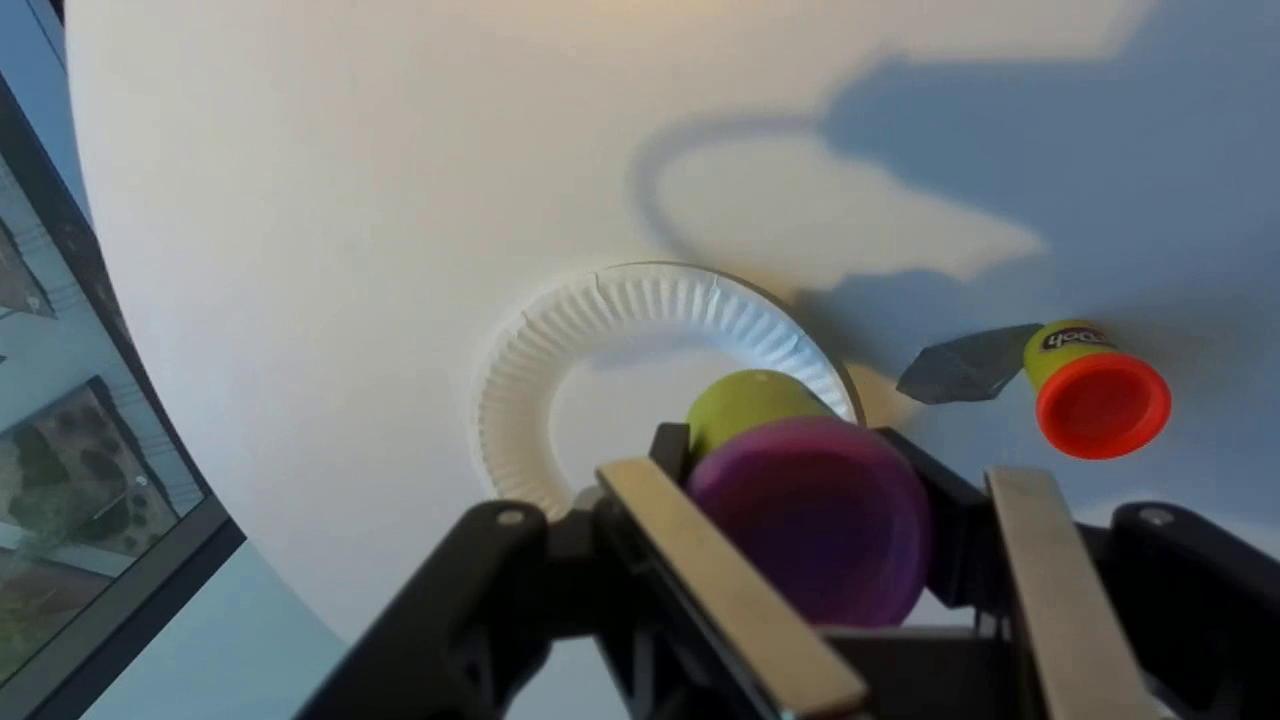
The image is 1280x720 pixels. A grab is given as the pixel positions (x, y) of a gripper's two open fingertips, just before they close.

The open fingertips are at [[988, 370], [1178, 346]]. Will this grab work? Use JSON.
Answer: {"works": true}

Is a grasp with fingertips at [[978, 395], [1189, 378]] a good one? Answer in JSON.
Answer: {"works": true}

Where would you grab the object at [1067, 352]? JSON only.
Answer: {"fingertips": [[1005, 413], [1163, 337]]}

